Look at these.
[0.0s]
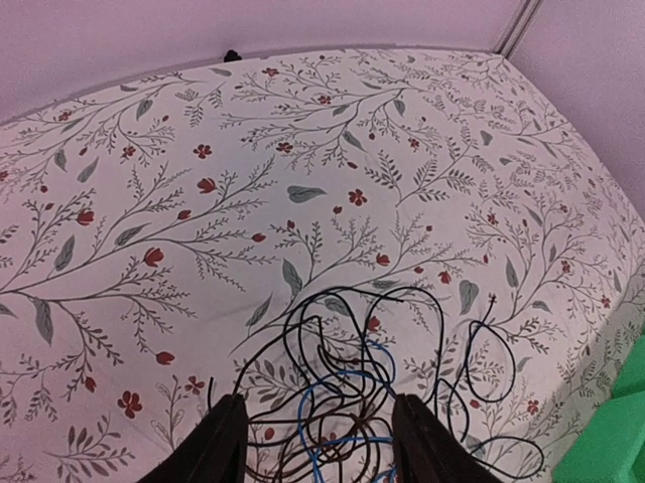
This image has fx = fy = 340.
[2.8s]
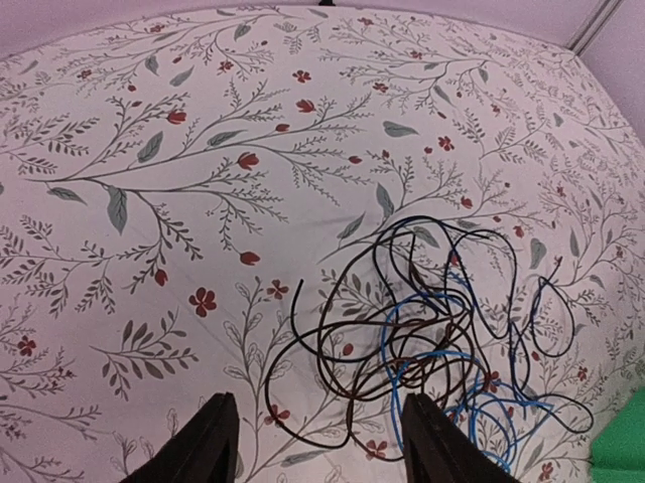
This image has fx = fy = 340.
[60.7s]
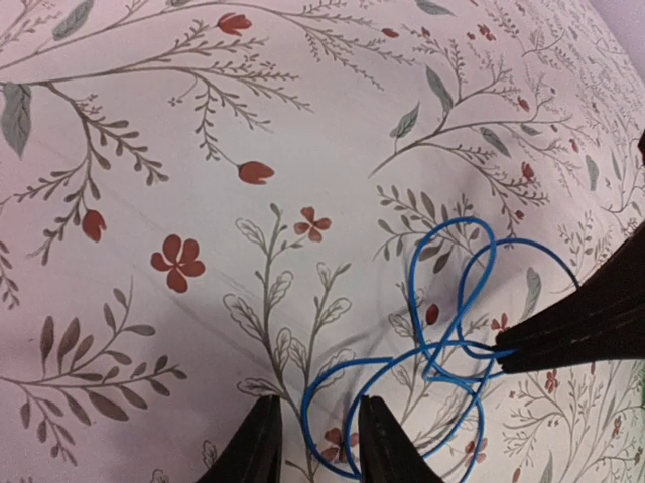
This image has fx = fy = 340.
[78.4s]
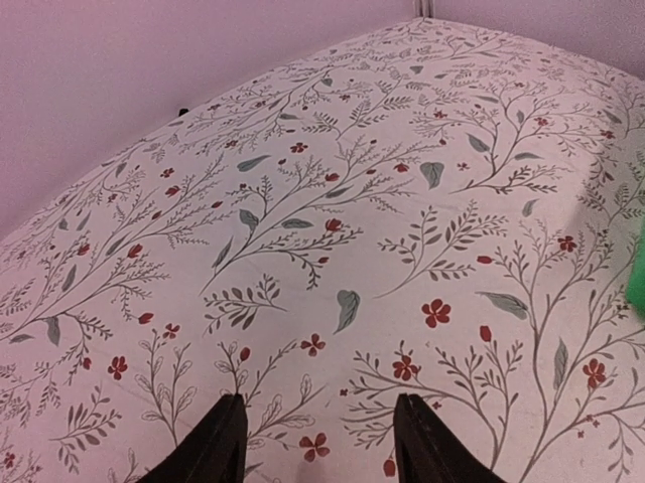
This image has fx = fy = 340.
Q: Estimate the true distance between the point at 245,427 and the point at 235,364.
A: Around 9.2 cm.
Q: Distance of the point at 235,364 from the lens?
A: Maybe 17.6 cm.
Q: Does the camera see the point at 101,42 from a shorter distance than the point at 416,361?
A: no
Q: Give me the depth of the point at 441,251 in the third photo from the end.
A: Estimated at 23.7 cm.
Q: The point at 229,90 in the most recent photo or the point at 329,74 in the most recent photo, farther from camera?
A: The point at 229,90 in the most recent photo is deeper.
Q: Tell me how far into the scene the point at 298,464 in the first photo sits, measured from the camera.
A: About 18.1 cm from the camera.
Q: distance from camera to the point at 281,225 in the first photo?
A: That's 26.4 cm.
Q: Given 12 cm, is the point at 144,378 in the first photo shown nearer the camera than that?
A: no
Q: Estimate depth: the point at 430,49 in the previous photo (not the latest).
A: About 16.2 cm from the camera.
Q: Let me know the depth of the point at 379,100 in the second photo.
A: It's about 29.1 cm away.
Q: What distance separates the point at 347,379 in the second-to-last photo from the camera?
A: It's 10.6 cm away.
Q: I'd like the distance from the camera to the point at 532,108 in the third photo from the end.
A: Roughly 34.7 cm from the viewpoint.
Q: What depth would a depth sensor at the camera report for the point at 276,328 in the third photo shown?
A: Somewhere near 10.4 cm.
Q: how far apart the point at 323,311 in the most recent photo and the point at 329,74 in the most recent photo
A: The distance is about 35.1 cm.
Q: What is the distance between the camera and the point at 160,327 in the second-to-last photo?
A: It's about 9.3 cm away.
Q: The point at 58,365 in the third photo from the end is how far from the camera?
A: Approximately 15.9 cm.
